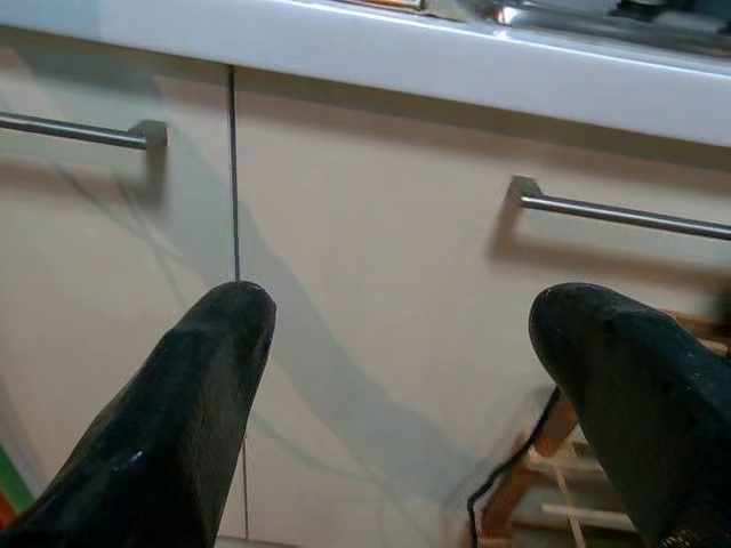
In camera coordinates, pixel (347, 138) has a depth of 0.293 m.
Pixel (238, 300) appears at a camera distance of 0.088 m.
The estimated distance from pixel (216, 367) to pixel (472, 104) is 0.246 m.
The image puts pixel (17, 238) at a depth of 0.364 m.
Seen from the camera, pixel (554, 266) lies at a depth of 0.336 m.
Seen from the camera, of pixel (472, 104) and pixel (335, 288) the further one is pixel (335, 288).
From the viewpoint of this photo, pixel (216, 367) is 0.070 m away.
